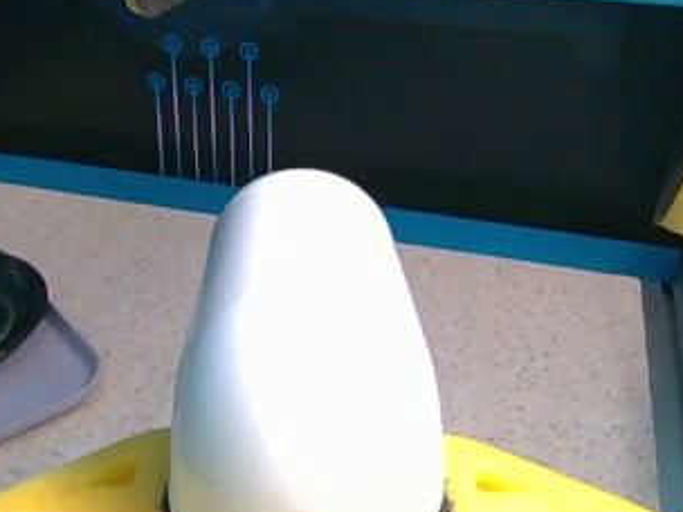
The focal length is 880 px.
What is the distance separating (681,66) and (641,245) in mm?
161

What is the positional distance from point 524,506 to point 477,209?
714 millimetres

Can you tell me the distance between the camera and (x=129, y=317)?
63.9 centimetres

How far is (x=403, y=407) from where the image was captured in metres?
0.07

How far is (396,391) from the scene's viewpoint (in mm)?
66

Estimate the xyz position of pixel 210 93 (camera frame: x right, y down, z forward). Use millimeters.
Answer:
(-120, -149, 785)

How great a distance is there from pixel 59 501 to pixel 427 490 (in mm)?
31

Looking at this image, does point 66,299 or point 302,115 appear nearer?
point 66,299

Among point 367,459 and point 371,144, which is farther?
point 371,144

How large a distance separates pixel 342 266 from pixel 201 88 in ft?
2.41

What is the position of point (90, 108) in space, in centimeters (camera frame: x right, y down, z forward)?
(-24.3, -14.2, 82.7)

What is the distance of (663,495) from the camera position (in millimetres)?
520

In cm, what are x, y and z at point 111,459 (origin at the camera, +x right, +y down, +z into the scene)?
(-2.1, 1.8, 8.1)

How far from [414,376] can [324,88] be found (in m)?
0.70

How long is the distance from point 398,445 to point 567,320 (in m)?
0.61

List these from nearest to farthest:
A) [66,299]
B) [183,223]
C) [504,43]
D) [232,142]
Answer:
[66,299], [504,43], [183,223], [232,142]

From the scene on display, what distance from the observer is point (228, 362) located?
65 mm

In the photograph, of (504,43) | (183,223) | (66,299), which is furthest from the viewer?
(183,223)

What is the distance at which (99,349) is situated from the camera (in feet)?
1.99

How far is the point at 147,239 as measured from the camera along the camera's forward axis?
73.0cm

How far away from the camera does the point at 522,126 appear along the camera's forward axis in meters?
0.73

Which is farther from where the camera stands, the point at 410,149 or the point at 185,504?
the point at 410,149

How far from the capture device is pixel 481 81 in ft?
2.35
